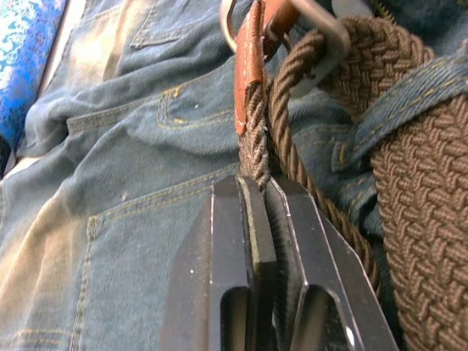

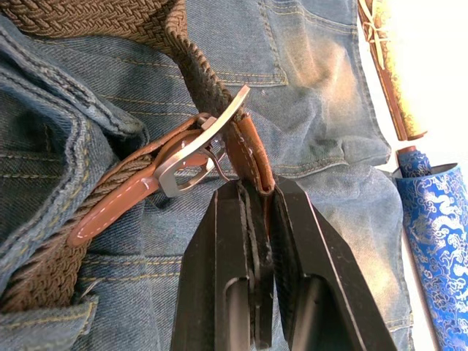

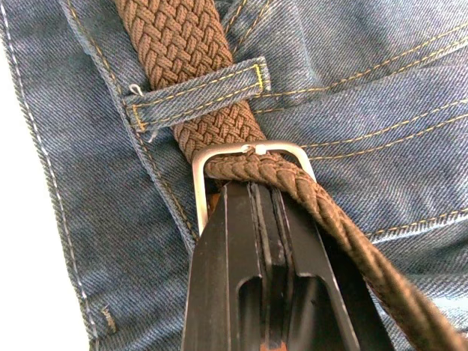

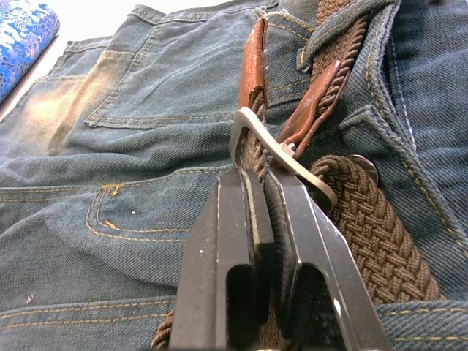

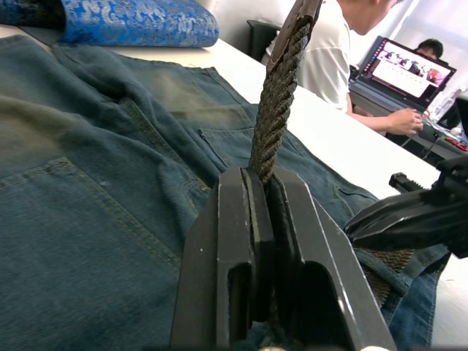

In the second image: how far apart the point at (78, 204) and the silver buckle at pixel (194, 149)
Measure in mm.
The segment joining the point at (78, 204) and the silver buckle at pixel (194, 149) has a length of 35 millimetres.

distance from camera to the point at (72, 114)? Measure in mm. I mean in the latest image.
The photo places the point at (72, 114) at a depth of 252 millimetres.

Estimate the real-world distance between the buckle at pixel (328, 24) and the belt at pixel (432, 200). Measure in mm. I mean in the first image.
A string stretched from the buckle at pixel (328, 24) to the belt at pixel (432, 200) would measure 55 millimetres.

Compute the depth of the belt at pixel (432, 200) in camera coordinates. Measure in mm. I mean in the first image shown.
The photo places the belt at pixel (432, 200) at a depth of 85 millimetres.

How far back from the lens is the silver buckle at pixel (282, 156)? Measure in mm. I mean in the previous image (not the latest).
The photo places the silver buckle at pixel (282, 156) at a depth of 86 millimetres.

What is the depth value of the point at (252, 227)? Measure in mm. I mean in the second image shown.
The camera is separated from the point at (252, 227) by 70 millimetres.

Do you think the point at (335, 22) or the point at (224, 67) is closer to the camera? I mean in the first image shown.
Of the point at (335, 22) and the point at (224, 67), nearest the camera position is the point at (335, 22).

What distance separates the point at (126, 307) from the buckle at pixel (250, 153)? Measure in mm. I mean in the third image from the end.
The estimated distance from the buckle at pixel (250, 153) to the point at (126, 307) is 62 millimetres.

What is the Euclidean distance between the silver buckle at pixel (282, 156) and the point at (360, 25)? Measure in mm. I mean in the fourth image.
The distance from the silver buckle at pixel (282, 156) to the point at (360, 25) is 77 millimetres.

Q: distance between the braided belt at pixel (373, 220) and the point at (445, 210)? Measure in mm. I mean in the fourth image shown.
The point at (445, 210) lies at a distance from the braided belt at pixel (373, 220) of about 25 millimetres.

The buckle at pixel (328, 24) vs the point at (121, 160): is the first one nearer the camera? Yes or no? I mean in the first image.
yes

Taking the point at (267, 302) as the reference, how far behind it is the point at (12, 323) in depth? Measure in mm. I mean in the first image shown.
The front-to-back separation from the point at (267, 302) back to the point at (12, 323) is 189 millimetres.

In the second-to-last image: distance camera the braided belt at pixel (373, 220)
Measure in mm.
From where the picture was taken, the braided belt at pixel (373, 220) is about 84 millimetres away.

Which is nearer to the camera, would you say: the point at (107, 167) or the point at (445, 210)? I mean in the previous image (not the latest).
Out of the point at (107, 167) and the point at (445, 210), closest to the camera is the point at (445, 210).

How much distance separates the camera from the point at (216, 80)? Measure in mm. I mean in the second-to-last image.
The point at (216, 80) has a depth from the camera of 211 millimetres.

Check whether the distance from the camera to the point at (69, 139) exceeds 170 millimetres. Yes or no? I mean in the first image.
yes

